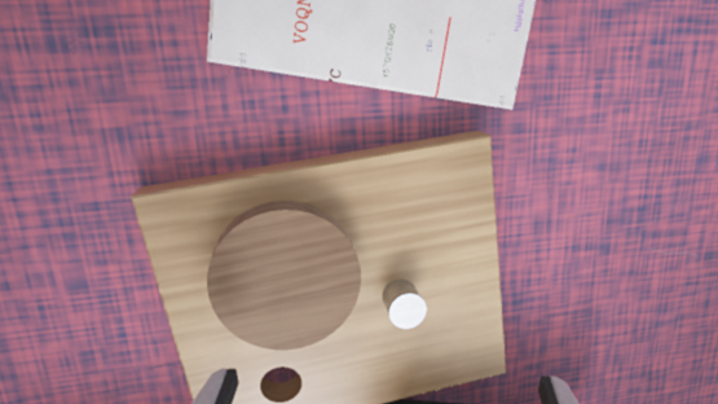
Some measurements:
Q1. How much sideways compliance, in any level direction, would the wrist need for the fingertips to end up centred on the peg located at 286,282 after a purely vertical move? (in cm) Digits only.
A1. 2.5

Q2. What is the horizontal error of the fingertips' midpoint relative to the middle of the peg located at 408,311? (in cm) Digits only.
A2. 1.0

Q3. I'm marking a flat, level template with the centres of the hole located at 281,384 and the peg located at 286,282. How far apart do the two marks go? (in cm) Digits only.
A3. 3.3

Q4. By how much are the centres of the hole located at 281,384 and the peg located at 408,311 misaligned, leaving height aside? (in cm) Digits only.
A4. 3.9

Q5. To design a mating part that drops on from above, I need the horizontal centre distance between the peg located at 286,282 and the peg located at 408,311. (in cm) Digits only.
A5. 3.1

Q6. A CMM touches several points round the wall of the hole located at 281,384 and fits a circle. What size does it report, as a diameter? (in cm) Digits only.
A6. 1.1

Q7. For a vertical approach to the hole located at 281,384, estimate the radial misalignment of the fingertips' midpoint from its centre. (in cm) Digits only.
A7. 2.9

